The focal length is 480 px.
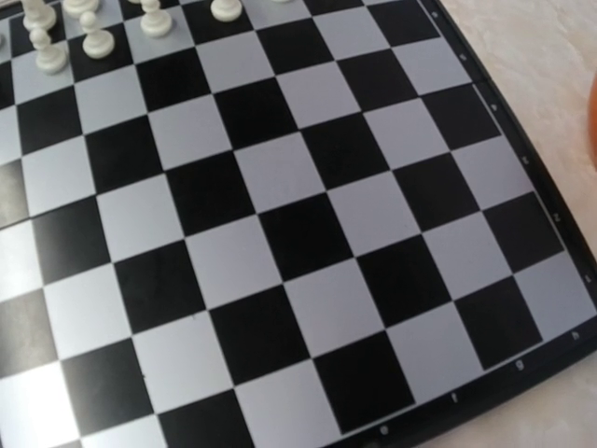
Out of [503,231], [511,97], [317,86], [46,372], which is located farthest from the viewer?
[511,97]

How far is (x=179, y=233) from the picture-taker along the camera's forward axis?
0.194 m

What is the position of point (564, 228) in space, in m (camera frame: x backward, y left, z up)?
(-0.205, -0.127, -0.002)

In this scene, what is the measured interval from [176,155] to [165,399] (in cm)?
10.3

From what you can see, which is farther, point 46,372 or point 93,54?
point 93,54

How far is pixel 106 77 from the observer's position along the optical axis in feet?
0.720

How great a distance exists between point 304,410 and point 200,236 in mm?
80

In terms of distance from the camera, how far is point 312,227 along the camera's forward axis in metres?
0.198

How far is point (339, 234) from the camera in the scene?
197 millimetres

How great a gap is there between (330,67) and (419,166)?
66 mm

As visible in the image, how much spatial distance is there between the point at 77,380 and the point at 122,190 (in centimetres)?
8.1

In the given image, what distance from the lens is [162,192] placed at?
200 millimetres

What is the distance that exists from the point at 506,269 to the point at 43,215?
0.203 metres

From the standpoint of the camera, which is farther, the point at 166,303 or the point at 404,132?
the point at 404,132

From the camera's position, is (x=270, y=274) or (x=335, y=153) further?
(x=335, y=153)

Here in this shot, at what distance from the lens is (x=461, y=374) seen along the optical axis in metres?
0.180

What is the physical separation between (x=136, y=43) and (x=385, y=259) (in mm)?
162

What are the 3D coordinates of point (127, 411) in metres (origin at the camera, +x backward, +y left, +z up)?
(-0.168, 0.063, -0.071)

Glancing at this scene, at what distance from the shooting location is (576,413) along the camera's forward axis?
191 millimetres

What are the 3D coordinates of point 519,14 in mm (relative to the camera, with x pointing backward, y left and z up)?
(-274, -144, 135)

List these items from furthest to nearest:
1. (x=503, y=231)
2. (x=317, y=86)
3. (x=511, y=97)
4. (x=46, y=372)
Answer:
(x=511, y=97) → (x=317, y=86) → (x=503, y=231) → (x=46, y=372)

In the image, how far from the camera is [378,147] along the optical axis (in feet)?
0.699

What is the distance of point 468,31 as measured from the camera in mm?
265
